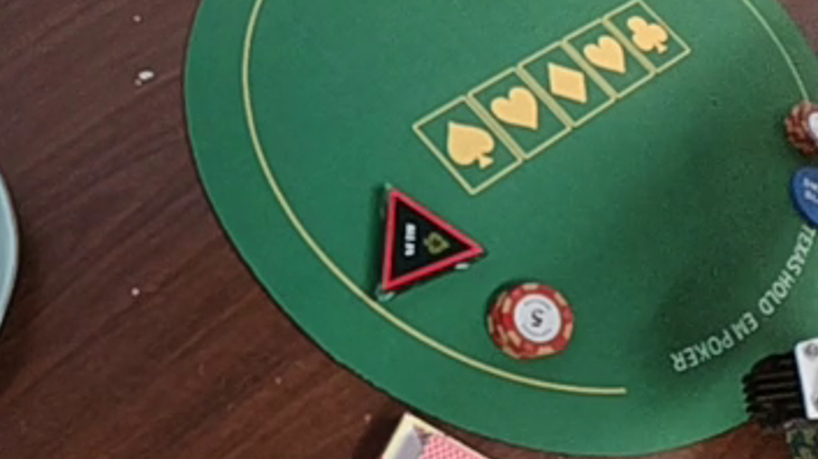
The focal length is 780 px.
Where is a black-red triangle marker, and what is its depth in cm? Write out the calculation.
Pixel: (427, 246)
Edge pixels: (385, 242), (484, 250)
Size in pixels = √((484 − 385)² + (250 − 242)²) = 99 px
True size ≈ 5.5 cm
Distance from the camera = focal length × true size / size in pixels = 780 × 5.5 / 99 = 43.3 cm
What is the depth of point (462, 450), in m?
0.359
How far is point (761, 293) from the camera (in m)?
0.448
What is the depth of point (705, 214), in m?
0.461
